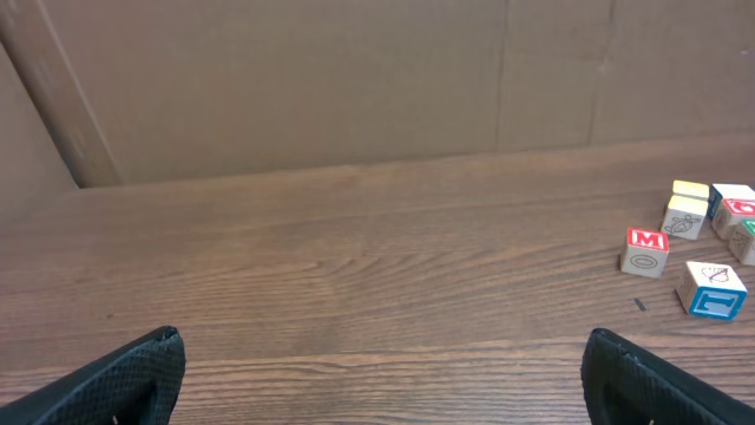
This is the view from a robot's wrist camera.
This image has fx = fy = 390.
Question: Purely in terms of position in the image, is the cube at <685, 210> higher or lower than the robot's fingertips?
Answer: higher

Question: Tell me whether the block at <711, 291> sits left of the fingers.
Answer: no

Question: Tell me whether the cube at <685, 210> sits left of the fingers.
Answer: no

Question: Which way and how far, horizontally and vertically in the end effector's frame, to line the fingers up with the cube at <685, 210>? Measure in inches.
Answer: right: 11.8 inches, then down: 3.5 inches

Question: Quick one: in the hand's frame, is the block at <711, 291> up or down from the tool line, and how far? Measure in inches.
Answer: down: 4.1 inches

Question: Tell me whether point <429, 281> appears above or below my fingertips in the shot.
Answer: above

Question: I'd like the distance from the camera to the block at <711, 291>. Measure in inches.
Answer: approximately 11.2 inches

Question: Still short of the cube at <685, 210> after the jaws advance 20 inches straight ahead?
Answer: no

